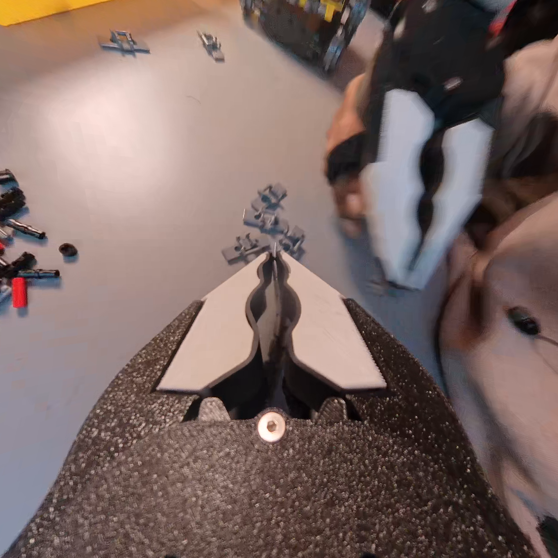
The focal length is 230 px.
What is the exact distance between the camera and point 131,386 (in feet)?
0.210

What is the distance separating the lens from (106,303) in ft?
0.453

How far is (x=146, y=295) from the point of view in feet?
0.482

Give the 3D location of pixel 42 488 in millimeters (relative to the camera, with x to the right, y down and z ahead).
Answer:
(-107, 95, 106)

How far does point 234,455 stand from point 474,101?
199mm

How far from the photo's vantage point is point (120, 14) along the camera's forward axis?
212mm

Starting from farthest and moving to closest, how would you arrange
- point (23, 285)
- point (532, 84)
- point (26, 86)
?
point (532, 84) → point (26, 86) → point (23, 285)

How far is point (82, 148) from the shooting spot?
0.161m

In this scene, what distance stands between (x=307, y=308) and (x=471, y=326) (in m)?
0.182

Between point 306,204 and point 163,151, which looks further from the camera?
point 306,204

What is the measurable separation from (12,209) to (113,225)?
49 millimetres

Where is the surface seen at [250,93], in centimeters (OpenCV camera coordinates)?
(-2.9, -19.2, 24.3)

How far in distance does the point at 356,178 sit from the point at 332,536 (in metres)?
0.157

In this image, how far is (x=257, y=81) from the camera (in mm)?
254

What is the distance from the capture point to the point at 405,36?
0.123m

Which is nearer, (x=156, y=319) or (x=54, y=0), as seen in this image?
(x=156, y=319)

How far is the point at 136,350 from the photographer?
0.136 m

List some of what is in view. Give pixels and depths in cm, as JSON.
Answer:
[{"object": "grey tabletop", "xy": [136, 136], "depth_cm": 17.9}]
